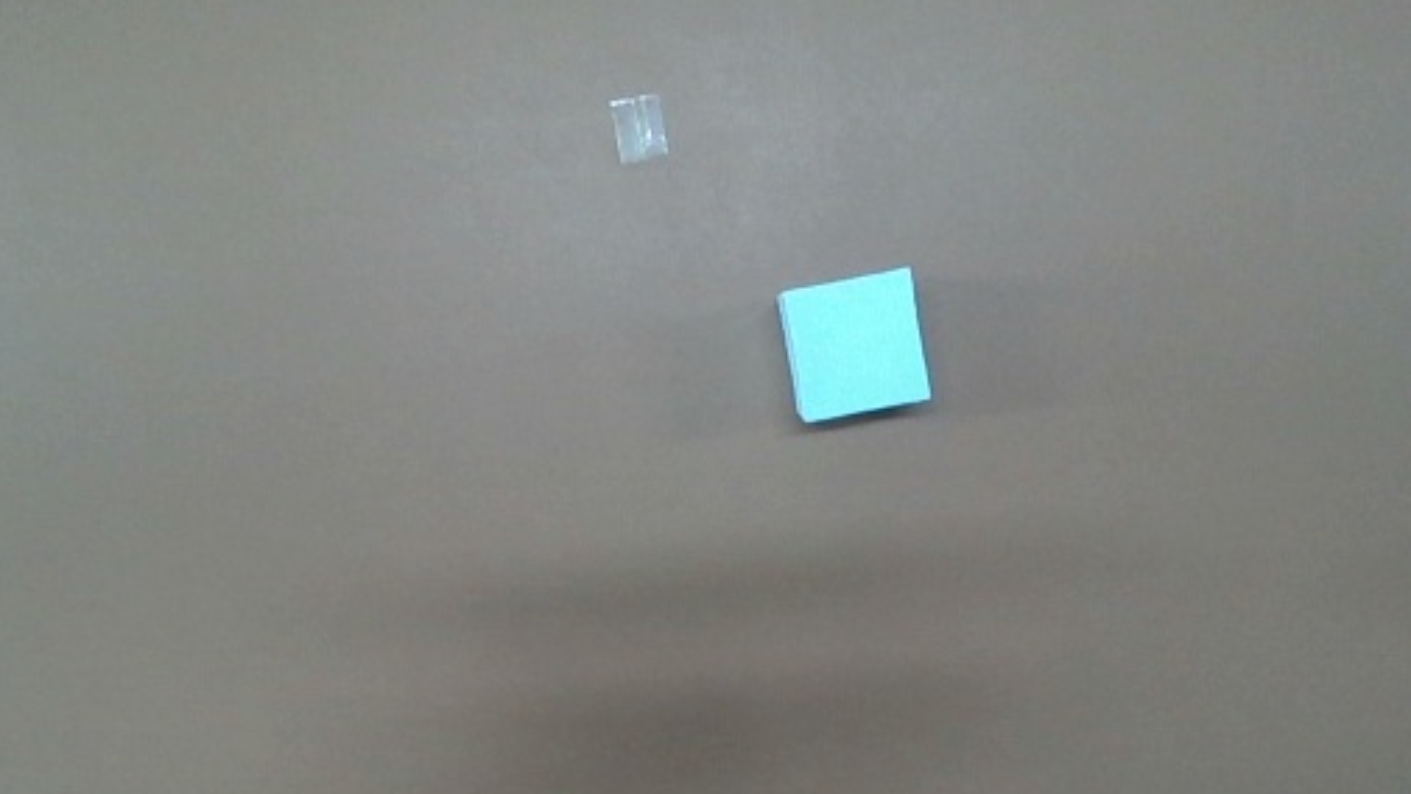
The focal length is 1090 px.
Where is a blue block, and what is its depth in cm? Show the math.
Location: (847, 331)
Edge pixels: (788, 358), (920, 334)
Apparent size = √((920 − 788)² + (358 − 334)²) = 134 px
Real size ≈ 6.5 cm
Depth = focal length × real size / apparent size = 1090 × 6.5 / 134 = 52.9 cm
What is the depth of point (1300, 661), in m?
0.559
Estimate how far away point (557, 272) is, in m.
0.544
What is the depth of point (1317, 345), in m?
0.532
